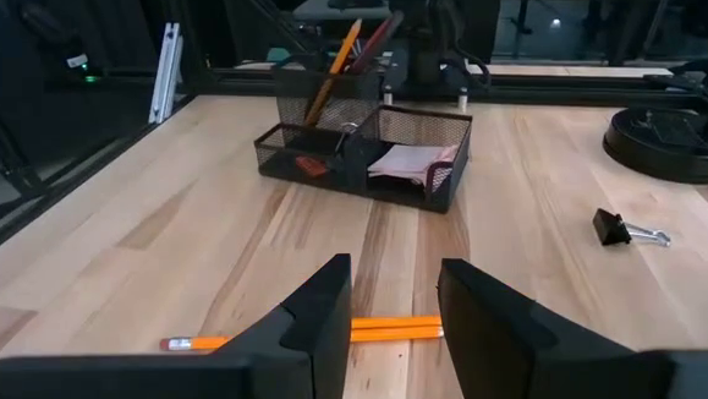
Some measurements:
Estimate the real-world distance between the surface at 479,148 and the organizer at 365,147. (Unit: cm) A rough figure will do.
approx 15 centimeters
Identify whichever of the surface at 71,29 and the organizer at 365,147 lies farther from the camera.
I'd go with the surface at 71,29.
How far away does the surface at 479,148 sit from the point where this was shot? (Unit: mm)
Close to 461 millimeters.
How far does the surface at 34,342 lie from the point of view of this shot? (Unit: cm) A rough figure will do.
Maybe 27 centimeters.
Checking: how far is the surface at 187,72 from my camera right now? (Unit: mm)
618 millimeters.
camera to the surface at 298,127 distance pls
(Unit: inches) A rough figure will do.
About 17 inches.
